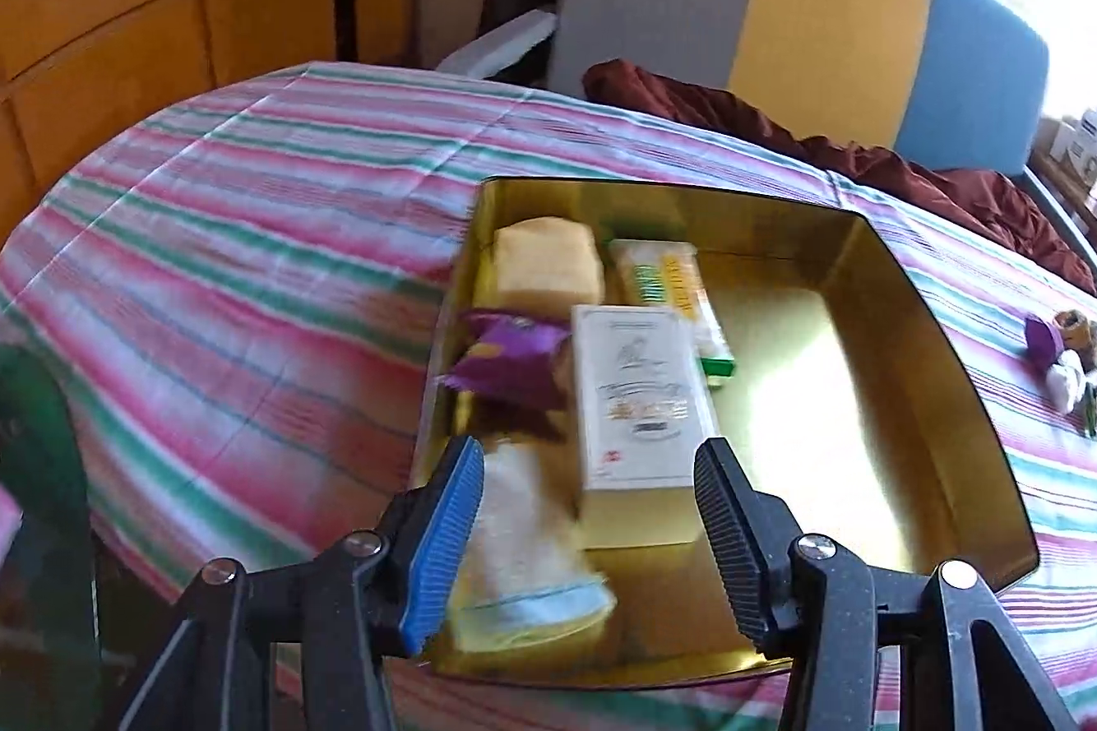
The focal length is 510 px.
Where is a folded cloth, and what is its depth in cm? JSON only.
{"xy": [525, 552], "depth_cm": 15.4}
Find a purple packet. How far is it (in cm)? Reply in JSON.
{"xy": [506, 356], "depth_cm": 23.0}
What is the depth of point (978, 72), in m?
0.747
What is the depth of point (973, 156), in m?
0.839
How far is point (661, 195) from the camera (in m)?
0.324
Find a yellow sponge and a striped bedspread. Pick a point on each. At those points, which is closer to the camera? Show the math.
Yellow sponge: pixel (544, 261), depth ≈ 27.6 cm
Striped bedspread: pixel (244, 249), depth ≈ 31.1 cm
Compare the depths: 27.6 < 31.1
Closer: yellow sponge
